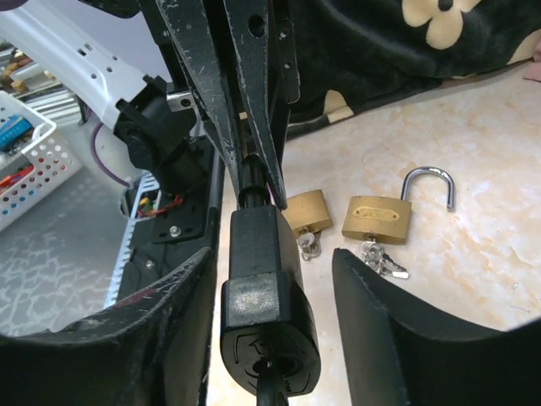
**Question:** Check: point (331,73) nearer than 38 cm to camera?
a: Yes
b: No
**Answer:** b

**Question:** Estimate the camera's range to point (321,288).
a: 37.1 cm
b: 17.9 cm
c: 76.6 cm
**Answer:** a

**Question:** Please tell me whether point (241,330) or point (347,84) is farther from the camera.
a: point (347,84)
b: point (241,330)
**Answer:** a

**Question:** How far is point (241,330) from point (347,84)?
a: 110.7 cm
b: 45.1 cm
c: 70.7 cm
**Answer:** b

